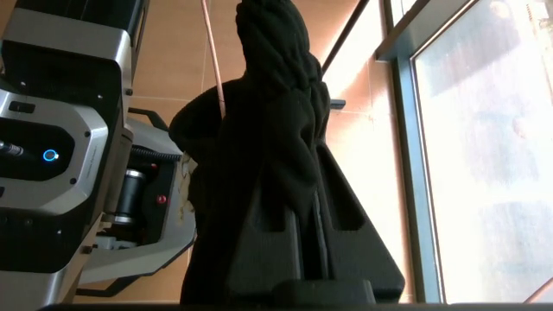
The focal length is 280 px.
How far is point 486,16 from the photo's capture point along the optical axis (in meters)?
1.022

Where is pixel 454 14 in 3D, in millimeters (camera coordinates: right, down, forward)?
(758, -604, 1156)

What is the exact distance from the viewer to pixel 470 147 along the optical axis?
111.9 centimetres

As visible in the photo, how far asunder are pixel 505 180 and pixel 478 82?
0.389m

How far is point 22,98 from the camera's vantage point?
13.63 inches

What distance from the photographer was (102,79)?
1.231 feet

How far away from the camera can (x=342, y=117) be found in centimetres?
128.9

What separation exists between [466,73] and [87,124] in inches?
51.82

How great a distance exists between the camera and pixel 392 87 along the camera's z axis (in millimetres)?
1357

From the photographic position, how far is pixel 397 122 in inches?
51.77

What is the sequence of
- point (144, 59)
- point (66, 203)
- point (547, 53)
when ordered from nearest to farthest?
point (66, 203)
point (547, 53)
point (144, 59)

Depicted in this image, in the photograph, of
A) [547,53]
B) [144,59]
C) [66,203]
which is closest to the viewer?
[66,203]

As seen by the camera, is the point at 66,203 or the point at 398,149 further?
the point at 398,149

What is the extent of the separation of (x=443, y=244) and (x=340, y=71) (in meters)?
0.921

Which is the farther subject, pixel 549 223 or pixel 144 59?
pixel 144 59

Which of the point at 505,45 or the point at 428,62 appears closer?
the point at 505,45

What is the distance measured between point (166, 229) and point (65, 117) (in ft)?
2.001

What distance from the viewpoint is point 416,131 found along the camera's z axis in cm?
128.9

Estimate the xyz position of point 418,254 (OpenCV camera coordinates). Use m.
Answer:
(0.601, 0.406, 1.156)

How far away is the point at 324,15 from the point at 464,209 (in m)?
1.138

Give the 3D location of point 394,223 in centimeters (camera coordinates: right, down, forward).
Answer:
(51.5, 28.5, 119.4)

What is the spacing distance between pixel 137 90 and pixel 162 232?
0.660 m

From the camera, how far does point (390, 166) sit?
1254 mm
